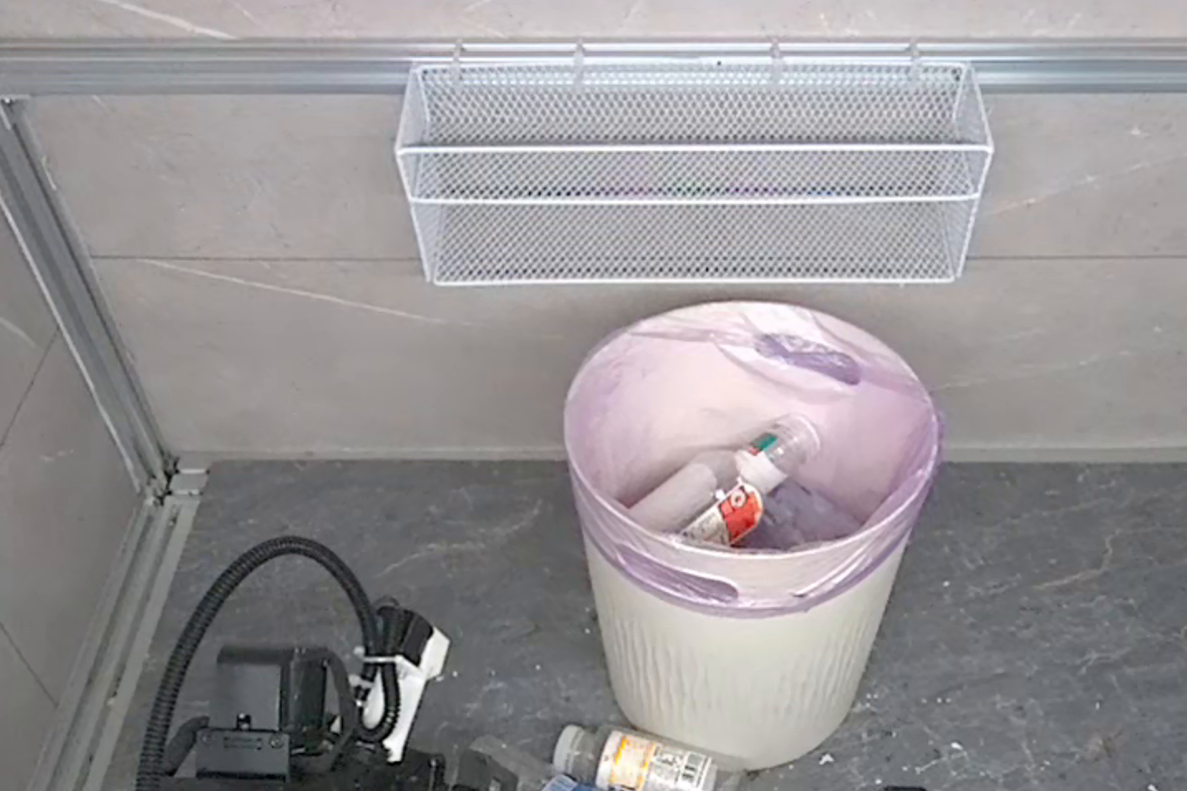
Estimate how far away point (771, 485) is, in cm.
96.9
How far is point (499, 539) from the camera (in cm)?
116.7
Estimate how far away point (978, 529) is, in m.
1.174
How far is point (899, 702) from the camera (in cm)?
105.3
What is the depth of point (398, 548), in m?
1.155
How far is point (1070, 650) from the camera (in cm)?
108.3
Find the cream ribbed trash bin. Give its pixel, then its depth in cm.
(788, 689), 90.0 cm
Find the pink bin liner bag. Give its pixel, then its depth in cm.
(721, 453), 97.9 cm
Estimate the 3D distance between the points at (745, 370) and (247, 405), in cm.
54.3
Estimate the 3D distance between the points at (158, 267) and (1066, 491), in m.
0.890
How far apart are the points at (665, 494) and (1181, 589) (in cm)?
51.9
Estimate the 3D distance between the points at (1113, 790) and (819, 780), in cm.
24.0
